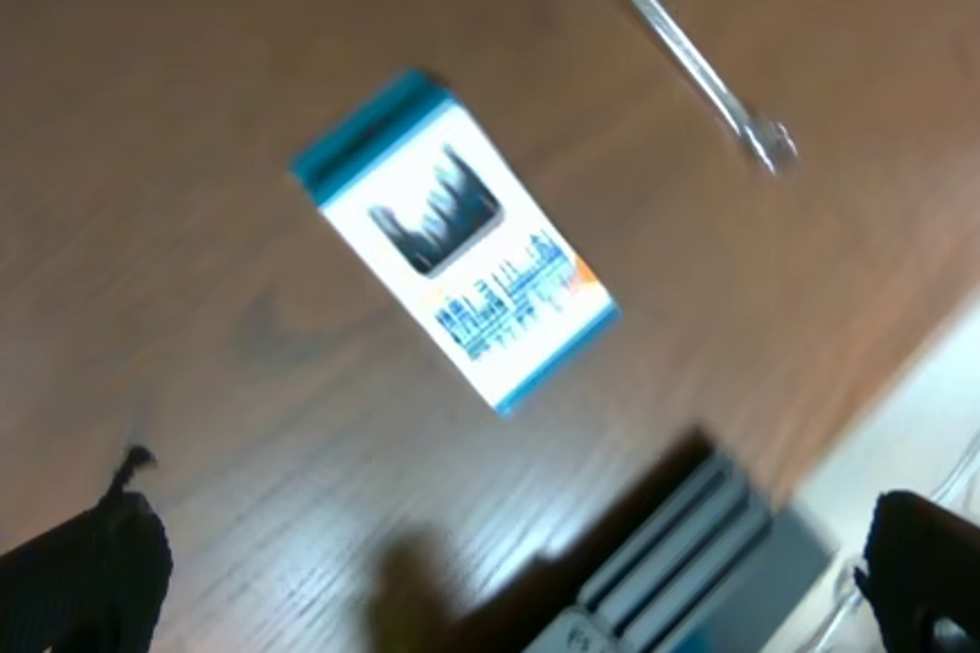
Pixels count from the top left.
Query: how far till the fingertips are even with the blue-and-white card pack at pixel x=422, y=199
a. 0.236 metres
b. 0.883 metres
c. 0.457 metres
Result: a. 0.236 metres
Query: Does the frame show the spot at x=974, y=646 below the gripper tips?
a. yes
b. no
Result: a. yes
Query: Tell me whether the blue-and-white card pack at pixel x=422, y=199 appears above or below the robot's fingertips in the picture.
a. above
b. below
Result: a. above
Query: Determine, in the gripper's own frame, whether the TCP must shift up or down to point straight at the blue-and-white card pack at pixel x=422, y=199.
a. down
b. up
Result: a. down
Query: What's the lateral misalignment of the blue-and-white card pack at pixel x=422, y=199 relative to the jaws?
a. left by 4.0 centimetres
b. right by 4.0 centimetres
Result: a. left by 4.0 centimetres
